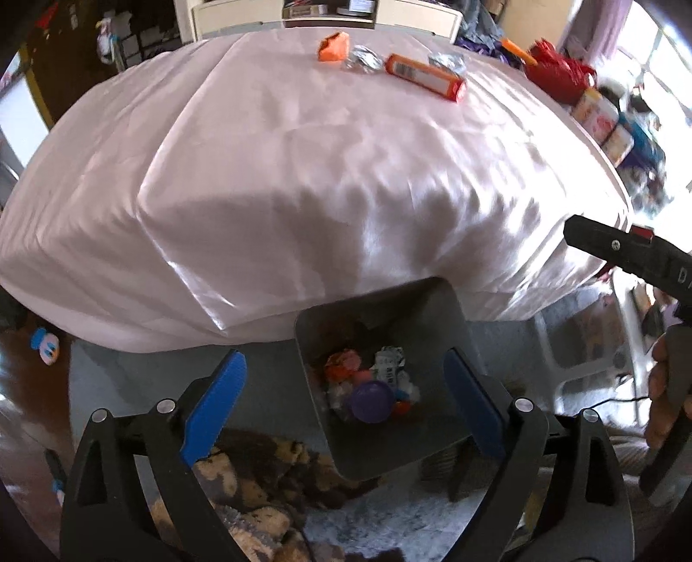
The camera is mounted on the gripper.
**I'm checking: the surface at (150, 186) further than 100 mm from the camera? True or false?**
true

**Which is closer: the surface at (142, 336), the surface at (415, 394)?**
surface at (142, 336)

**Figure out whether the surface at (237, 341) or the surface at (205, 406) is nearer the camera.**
surface at (205, 406)

